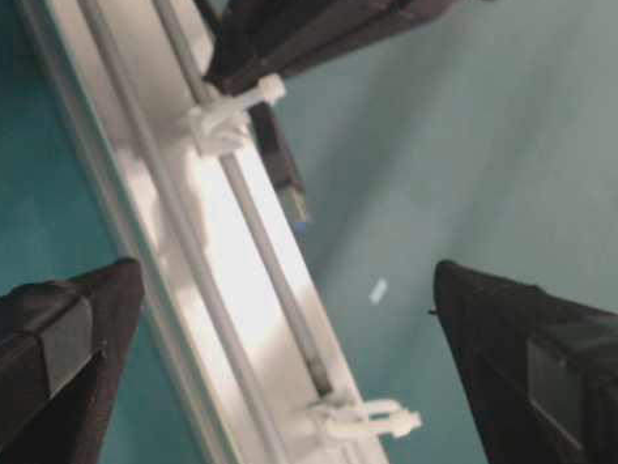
- d(the surface at <549, 147>, the surface at <431, 205>): 3.9 inches
- the surface at <110, 82> distance to camera: 12.0 inches
- the surface at <431, 205> distance to camera: 15.9 inches
- distance from camera to the surface at <82, 228>: 12.1 inches
- the surface at <549, 147> camera range: 18.2 inches
